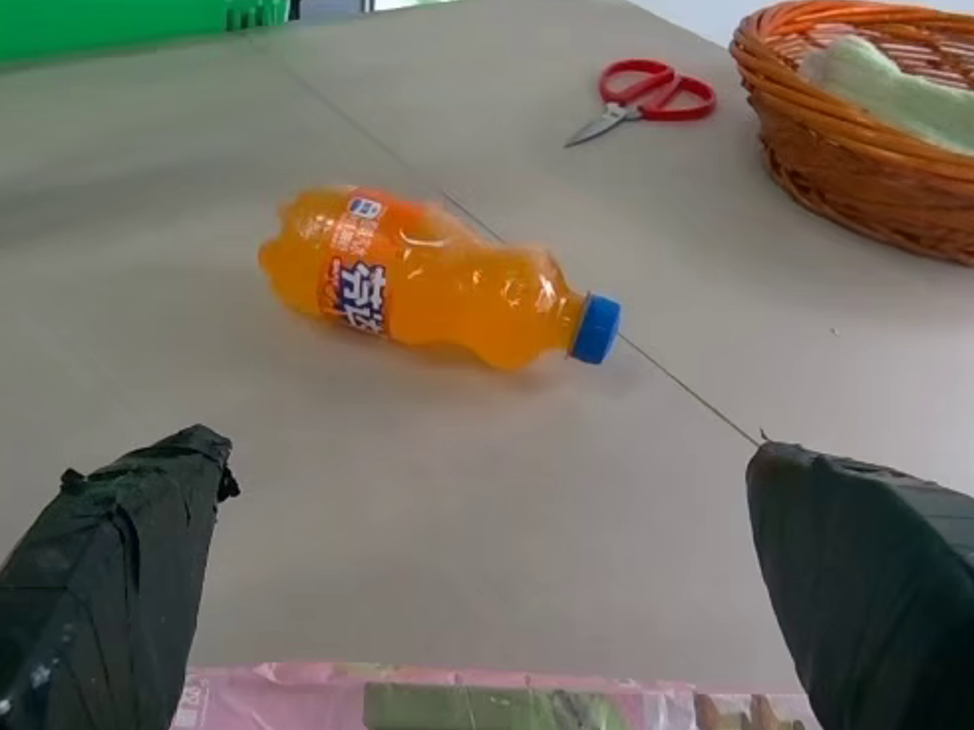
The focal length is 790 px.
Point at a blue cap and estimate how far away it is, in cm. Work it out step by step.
Pixel: (603, 313)
Opposite edges: (587, 363), (608, 298)
Size in the image = √((608 − 587)² + (363 − 298)²) = 68 px
True size ≈ 2.9 cm
Distance from the camera = focal length × true size / size in the image = 790 × 2.9 / 68 = 33.7 cm
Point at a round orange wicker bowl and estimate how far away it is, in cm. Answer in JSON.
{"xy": [921, 197], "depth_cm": 42.6}
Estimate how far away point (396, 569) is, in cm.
27.4
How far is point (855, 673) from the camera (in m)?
0.077
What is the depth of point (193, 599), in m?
0.091
